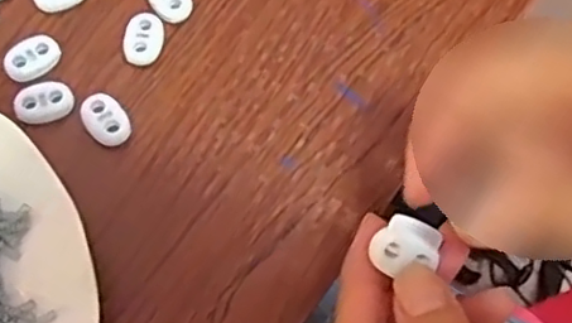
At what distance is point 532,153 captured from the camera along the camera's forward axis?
225mm

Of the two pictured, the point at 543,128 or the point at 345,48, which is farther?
the point at 345,48

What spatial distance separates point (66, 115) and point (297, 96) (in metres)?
0.09

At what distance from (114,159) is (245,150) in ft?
0.17

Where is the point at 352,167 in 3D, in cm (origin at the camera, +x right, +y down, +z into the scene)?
(2.6, 0.2, 29.8)

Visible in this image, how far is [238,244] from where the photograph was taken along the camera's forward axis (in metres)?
0.28

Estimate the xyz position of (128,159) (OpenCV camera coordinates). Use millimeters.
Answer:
(-60, -1, 287)

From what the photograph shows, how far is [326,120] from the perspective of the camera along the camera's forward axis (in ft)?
0.99

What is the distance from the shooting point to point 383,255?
0.24 metres

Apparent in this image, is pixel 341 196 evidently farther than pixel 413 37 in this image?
No

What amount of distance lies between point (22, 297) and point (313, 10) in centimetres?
16.6

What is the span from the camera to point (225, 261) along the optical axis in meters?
0.28

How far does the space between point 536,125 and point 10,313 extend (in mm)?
176

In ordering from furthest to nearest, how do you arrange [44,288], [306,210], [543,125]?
1. [306,210]
2. [44,288]
3. [543,125]

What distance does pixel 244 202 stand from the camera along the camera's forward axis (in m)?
0.29

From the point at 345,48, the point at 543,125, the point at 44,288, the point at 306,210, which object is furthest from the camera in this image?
the point at 345,48

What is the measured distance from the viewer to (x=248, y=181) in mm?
292

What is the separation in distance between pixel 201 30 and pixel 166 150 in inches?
2.19

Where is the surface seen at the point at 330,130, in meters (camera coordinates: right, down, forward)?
(0.017, -0.012, 0.302)

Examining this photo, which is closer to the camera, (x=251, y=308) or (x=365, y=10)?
(x=251, y=308)

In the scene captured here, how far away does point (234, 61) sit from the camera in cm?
31.2

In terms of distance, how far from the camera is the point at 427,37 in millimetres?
325
